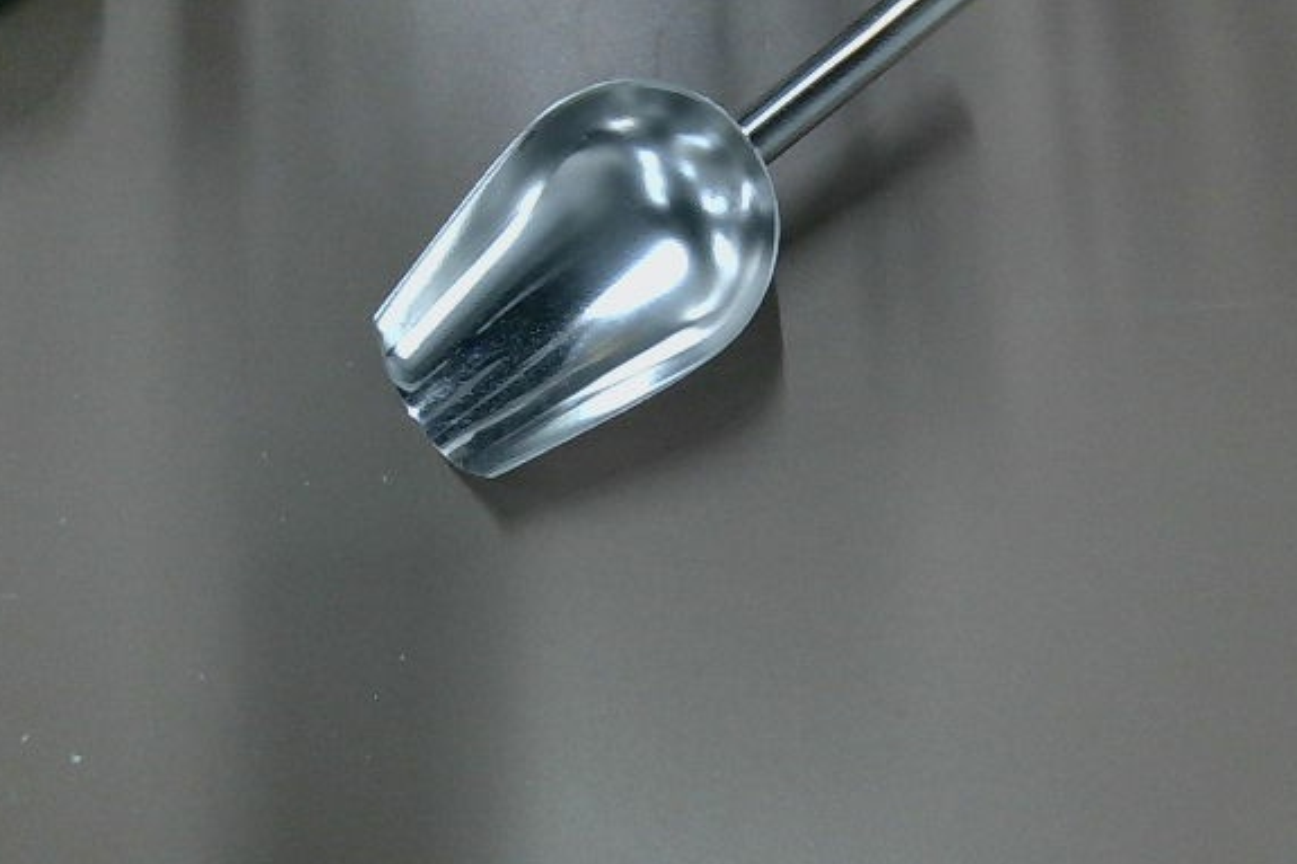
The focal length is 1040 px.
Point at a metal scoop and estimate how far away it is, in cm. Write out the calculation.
Pixel: (607, 258)
Edges: (599, 85), (774, 261)
Size in pixels = √((774 − 599)² + (261 − 85)²) = 248 px
Physical size ≈ 8.0 cm
Distance = focal length × physical size ÷ size in pixels = 1040 × 8.0 ÷ 248 = 33.5 cm
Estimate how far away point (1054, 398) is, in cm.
36.2
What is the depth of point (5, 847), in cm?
35.6
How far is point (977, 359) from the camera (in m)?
0.364
